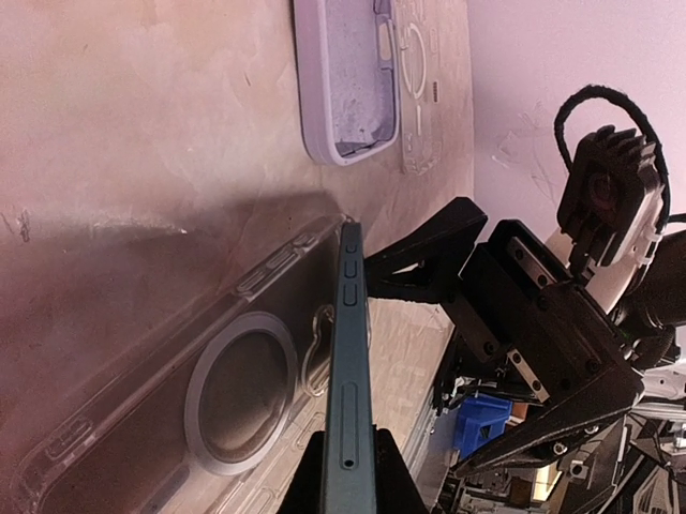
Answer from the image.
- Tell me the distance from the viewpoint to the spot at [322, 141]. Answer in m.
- About 0.129 meters
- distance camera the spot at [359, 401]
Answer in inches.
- About 3.1 inches
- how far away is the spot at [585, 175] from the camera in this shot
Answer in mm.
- About 126 millimeters
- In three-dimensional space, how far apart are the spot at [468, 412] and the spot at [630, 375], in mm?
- About 694 millimeters
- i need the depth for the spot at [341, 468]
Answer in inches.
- About 2.6 inches
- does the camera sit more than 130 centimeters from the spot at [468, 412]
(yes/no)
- No
